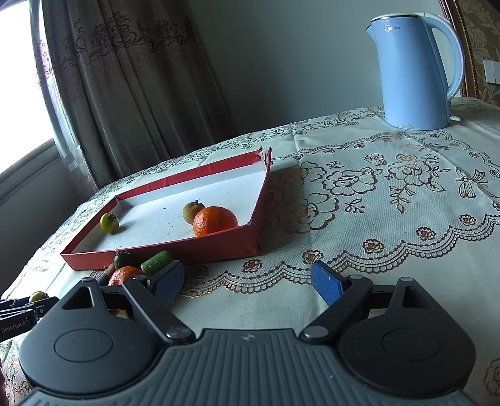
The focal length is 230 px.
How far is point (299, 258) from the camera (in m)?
0.186
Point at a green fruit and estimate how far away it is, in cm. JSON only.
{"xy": [110, 223], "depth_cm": 33.3}
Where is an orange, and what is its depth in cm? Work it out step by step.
Pixel: (212, 219)
Endpoints: (193, 224), (233, 213)
Span in the image = √((233 - 193)² + (224 - 213)²) = 41 px
Actual span ≈ 3.9 cm
Depth = focal length × actual span / span in the image = 230 × 3.9 / 41 = 21.9 cm
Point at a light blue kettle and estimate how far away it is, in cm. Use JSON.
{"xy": [417, 95], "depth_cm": 29.9}
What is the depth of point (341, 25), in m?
0.696
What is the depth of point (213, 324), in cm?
15.6
